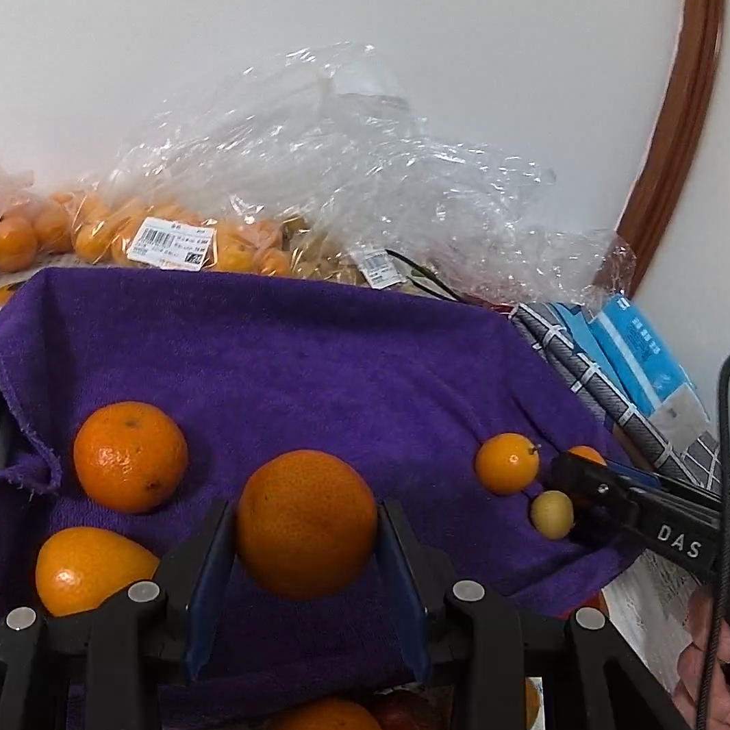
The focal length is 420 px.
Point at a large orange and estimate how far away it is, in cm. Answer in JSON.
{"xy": [305, 517], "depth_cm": 10.7}
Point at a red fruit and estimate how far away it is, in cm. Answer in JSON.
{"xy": [408, 721], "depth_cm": 9.7}
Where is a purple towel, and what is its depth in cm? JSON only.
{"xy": [397, 384], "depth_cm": 25.0}
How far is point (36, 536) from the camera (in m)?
0.12
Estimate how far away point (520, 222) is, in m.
0.41
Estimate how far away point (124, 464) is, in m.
0.13
